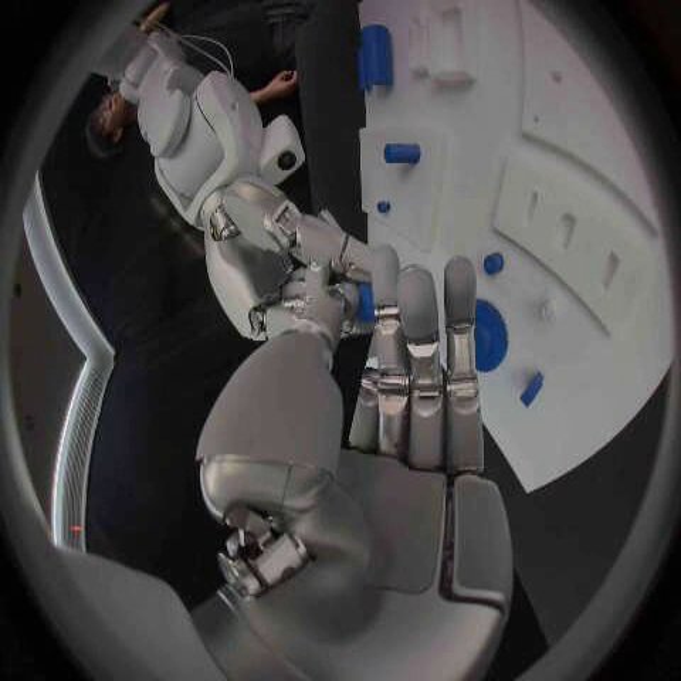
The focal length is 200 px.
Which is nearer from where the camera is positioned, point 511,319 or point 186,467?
point 511,319

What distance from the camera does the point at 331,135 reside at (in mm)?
312

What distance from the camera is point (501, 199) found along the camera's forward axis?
0.344 feet

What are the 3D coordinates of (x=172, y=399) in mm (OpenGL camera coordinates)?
(-848, -233, -722)

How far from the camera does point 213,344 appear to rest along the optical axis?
0.921 meters

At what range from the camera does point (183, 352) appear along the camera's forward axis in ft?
2.969

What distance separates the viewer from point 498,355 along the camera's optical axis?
144 millimetres

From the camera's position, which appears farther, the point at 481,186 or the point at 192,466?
the point at 192,466

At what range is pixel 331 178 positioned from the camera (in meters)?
0.383

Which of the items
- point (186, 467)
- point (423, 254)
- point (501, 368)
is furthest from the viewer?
point (186, 467)

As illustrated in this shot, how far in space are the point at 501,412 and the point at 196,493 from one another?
0.846m

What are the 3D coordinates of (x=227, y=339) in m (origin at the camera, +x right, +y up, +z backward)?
(-0.618, 0.004, -0.930)

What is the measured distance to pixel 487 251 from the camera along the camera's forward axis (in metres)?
0.136

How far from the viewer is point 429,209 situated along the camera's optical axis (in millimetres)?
169

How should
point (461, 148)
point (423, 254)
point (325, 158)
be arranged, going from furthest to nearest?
point (325, 158) → point (423, 254) → point (461, 148)

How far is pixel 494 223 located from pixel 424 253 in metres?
0.094

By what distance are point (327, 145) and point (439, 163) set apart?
31.8 cm

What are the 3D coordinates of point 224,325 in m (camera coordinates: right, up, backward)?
(-0.686, 0.070, -1.000)

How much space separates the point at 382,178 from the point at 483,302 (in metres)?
0.169

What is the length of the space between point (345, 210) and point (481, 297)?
315 mm

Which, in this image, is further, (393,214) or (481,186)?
(393,214)

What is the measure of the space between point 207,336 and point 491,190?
124.2 cm

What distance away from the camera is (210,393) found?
0.735 meters
